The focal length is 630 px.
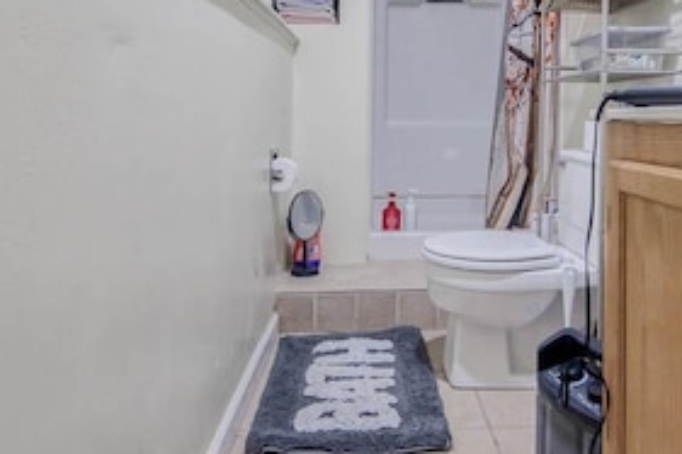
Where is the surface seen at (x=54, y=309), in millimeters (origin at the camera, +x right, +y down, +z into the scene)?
(-310, 89, 737)

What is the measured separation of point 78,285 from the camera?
79cm

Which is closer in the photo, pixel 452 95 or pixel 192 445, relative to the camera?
pixel 192 445

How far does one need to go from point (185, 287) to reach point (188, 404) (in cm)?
23

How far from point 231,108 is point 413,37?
7.02ft

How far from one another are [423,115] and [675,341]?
9.38 feet

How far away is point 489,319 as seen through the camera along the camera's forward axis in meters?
1.86

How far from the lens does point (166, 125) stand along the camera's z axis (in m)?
1.11

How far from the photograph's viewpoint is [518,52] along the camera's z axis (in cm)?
272

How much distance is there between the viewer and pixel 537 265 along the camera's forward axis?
176 cm

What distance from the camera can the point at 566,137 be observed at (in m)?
2.55

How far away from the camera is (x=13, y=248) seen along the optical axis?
0.65 metres

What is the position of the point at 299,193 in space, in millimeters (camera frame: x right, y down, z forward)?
(-157, -149, 2677)

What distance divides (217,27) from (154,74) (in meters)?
0.45

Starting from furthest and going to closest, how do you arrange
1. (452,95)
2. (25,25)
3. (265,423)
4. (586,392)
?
(452,95), (265,423), (586,392), (25,25)

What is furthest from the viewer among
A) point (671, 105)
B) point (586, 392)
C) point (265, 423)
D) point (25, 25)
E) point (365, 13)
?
point (365, 13)

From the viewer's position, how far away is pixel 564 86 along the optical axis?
2.55 m

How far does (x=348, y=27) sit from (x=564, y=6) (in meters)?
0.93

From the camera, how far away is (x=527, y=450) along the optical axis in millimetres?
1561

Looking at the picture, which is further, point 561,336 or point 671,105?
point 561,336

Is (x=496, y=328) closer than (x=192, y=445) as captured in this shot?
No

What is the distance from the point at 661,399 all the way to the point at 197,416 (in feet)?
2.98

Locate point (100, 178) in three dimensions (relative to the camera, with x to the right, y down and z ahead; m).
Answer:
(-0.30, -0.07, 0.85)
